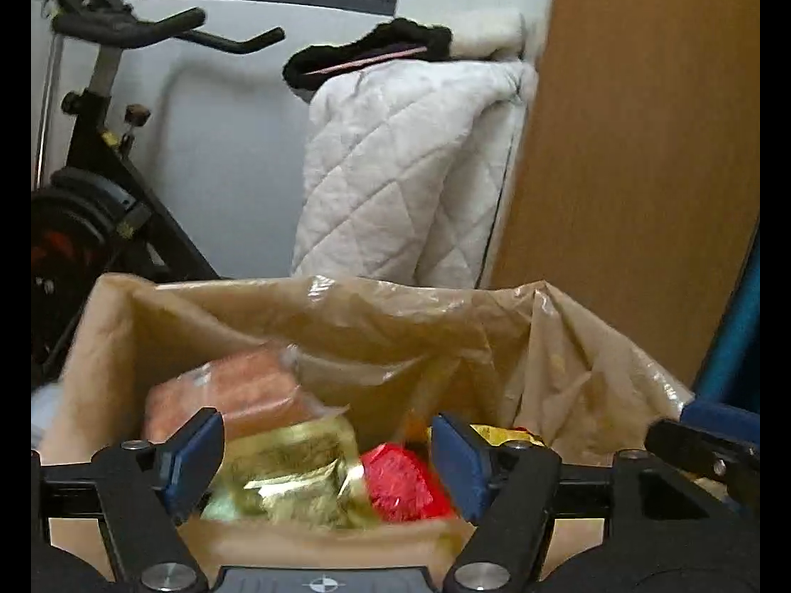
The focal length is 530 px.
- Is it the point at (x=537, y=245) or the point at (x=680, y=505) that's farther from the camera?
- The point at (x=537, y=245)
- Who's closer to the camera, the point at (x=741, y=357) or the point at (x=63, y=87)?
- The point at (x=741, y=357)
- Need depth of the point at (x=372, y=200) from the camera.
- 28.2 inches
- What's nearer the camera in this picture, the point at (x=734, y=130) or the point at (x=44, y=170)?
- The point at (x=734, y=130)
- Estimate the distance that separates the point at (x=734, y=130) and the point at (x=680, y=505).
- 23.4 inches
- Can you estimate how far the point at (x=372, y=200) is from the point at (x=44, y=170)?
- 42.9 inches
